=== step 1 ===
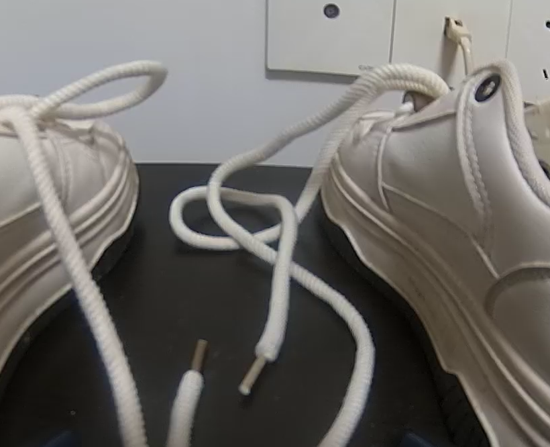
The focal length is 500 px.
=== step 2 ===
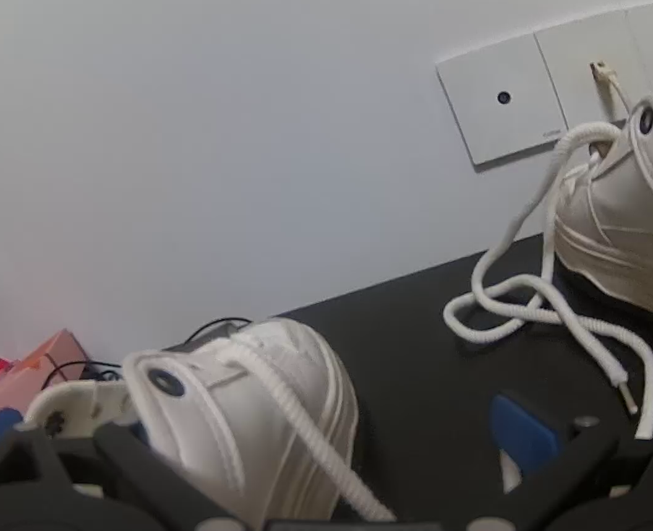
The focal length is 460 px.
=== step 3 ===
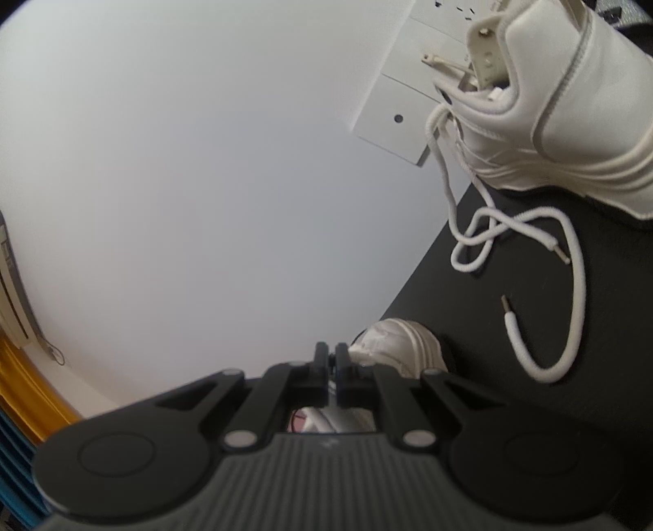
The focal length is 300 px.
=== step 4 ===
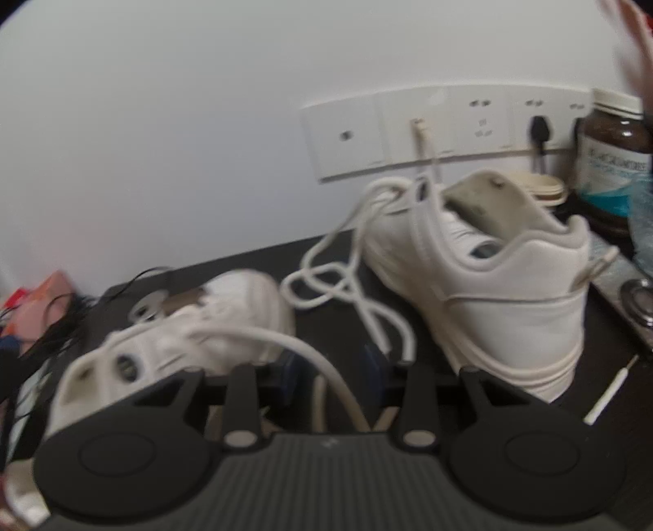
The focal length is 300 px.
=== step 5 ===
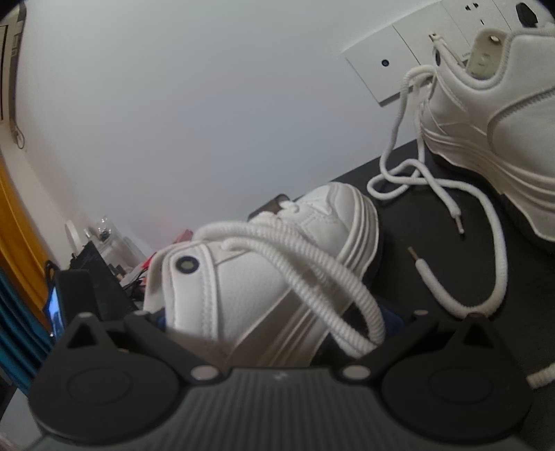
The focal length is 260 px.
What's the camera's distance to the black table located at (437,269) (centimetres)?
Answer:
14.3
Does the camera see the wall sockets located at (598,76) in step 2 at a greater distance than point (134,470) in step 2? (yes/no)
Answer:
yes
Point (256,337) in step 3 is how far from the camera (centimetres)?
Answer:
62.1
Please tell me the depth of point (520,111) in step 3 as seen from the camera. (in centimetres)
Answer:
9.8
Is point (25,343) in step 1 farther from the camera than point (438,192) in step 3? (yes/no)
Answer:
no
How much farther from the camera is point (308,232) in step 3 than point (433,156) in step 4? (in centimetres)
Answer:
12.5
